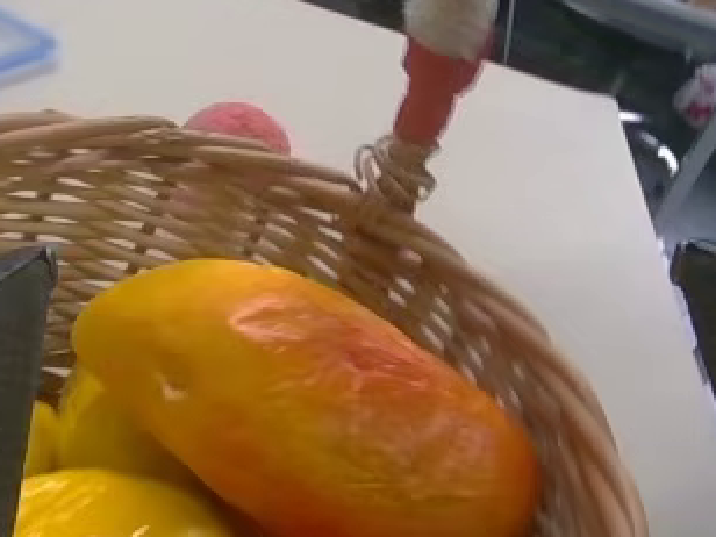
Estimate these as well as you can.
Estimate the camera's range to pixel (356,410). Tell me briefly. Around 19.5 cm.
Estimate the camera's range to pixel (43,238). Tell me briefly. Around 25.5 cm.
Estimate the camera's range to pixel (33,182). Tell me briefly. Around 24.5 cm.
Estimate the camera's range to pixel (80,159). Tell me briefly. Around 24.8 cm.
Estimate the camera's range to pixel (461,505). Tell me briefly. Around 19.8 cm.
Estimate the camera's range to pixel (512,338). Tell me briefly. Around 23.7 cm.
